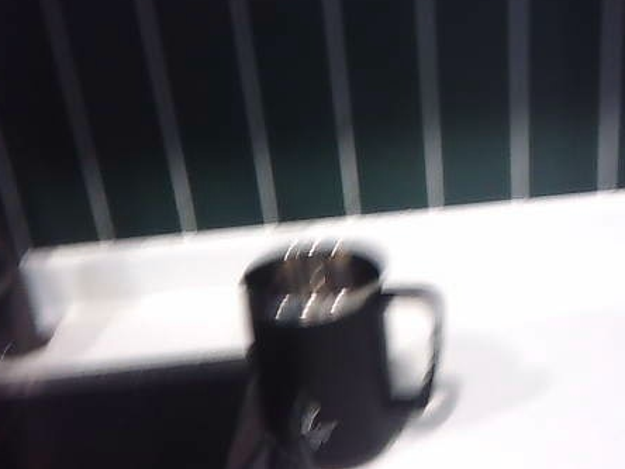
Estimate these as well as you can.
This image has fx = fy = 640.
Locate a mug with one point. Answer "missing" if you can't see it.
(323,348)
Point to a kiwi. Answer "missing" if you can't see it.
missing
